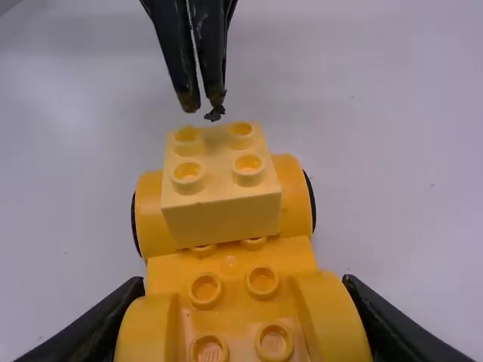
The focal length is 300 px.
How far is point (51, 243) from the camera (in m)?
0.121
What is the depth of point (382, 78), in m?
0.195
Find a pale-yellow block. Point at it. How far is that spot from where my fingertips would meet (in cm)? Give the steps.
Where the fingertips would meet: at (244, 293), depth ~ 9.5 cm
Pale-yellow block: at (222, 191), depth ~ 8.4 cm
Forward = object depth - fingertip depth = 8.4 - 9.5 = -1.1 cm
Right of the fingertips ~ -0.6 cm
Down from the fingertips ~ -3.3 cm
Distance = sqrt(forward**2 + right**2 + down**2) = sqrt((-1.1)**2 + (-0.6)**2 + (-3.3)**2) = 3.5 cm
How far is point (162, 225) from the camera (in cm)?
9.4
